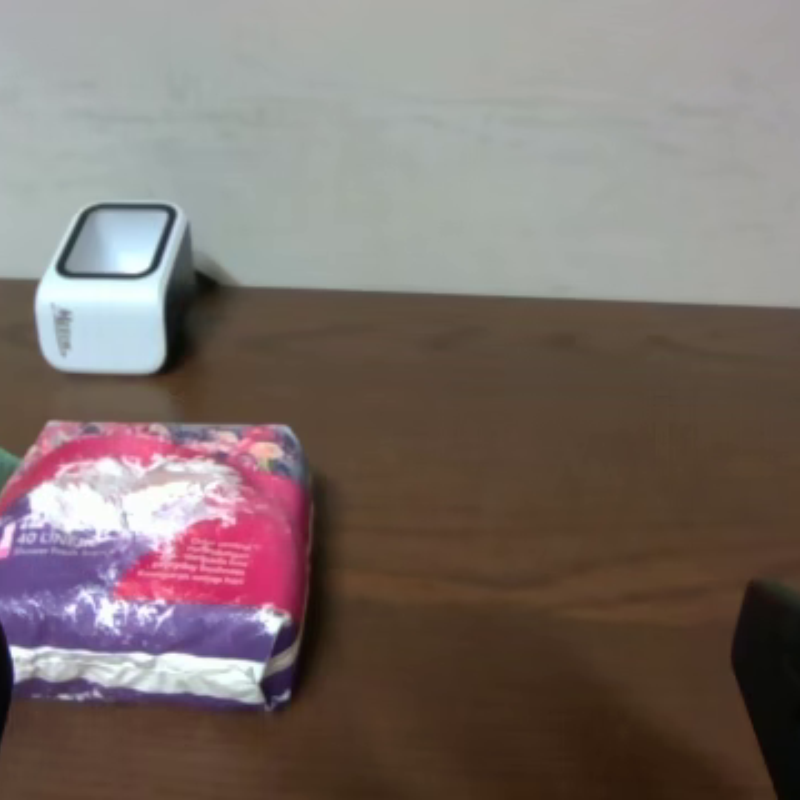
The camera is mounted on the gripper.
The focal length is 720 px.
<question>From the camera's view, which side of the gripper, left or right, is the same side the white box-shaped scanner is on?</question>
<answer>left</answer>
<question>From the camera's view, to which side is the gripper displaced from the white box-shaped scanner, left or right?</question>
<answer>right</answer>
